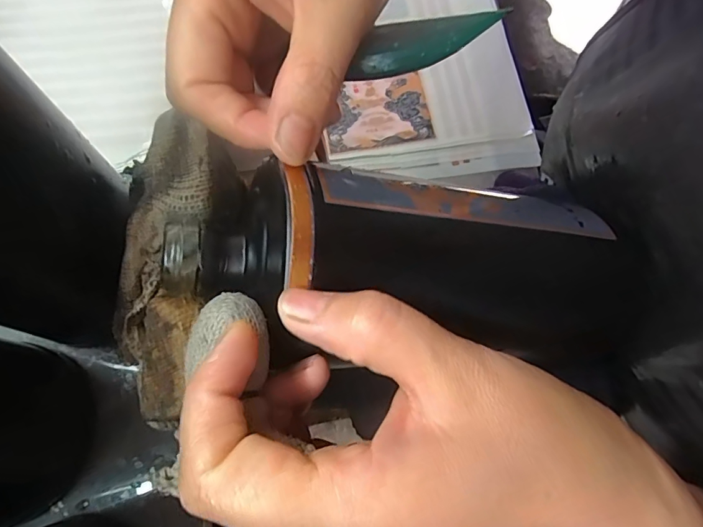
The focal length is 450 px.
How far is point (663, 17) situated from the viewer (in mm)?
207

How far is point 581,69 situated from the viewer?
26.5 cm

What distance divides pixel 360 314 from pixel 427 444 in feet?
0.12

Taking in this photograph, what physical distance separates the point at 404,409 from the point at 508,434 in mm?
27

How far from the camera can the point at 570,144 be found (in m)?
0.25

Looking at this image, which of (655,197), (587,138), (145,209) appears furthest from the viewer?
(587,138)

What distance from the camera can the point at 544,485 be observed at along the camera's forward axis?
11.6 cm

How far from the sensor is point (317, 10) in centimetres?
14.4

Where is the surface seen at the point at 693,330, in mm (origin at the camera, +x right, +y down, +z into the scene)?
(129, 25, 168)

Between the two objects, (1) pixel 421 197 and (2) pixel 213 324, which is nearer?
(2) pixel 213 324

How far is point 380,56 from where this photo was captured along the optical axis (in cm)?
15.3

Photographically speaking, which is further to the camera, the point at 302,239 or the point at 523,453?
the point at 302,239

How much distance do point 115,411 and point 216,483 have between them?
0.458ft

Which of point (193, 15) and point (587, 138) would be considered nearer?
point (193, 15)

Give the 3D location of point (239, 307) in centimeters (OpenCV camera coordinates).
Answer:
(-3.4, 1.4, 13.6)

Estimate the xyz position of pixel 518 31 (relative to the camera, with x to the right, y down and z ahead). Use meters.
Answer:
(0.310, -0.433, 0.830)

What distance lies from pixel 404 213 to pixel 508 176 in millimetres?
195

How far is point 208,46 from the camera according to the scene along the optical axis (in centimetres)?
14.1

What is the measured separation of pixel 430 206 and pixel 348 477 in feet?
0.32

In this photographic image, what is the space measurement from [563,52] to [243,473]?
920mm

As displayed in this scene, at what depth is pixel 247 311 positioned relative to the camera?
137mm

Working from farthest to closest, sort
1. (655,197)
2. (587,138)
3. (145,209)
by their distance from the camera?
(587,138) > (655,197) > (145,209)

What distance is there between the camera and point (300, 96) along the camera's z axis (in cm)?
14.0
